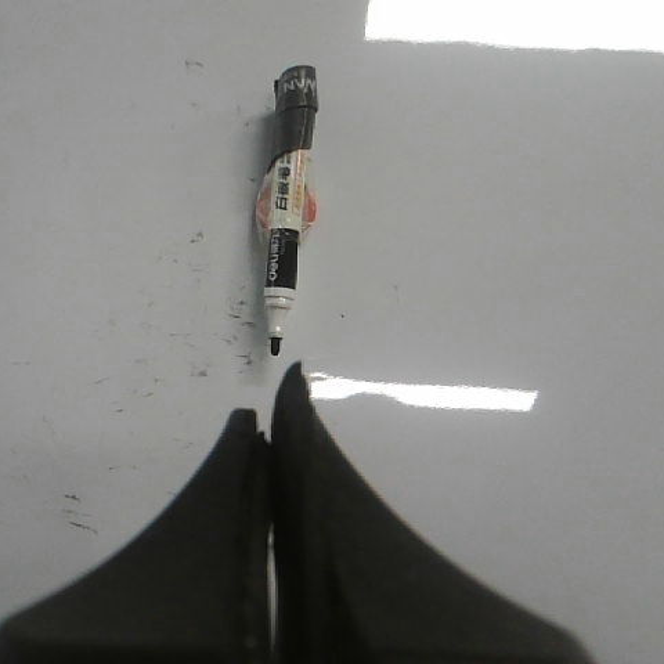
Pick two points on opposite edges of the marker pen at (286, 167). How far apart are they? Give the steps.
Physical size: about 12.5 cm
Endpoints: (284, 331), (288, 70)
Size in pixels = sqrt((288 - 284)^2 + (331 - 70)^2) = 261 px
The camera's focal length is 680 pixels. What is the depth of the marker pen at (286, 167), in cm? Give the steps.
Depth = focal length * physical size / size in pixels = 680 * 12.5 / 261 = 32.6 cm
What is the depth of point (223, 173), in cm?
34.4
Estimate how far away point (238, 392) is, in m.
0.326
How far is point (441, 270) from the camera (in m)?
0.338
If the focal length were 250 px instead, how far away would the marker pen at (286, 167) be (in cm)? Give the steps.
Depth = focal length * physical size / size in pixels = 250 * 12.5 / 261 = 12.0 cm
